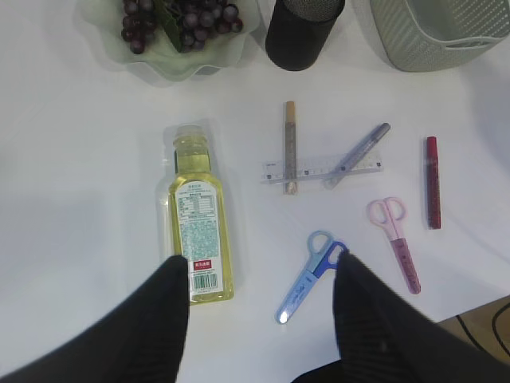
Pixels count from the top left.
Input: If a sheet were pulled sideways across the picture so it covered the bottle at pixel 195,193 before the blue scissors, which side would it come from, right or left?
Output: left
Input: Suppose the bottle at pixel 195,193 slid a tiny bit right within the picture. Would its on-screen distance from the blue scissors grow?
Output: no
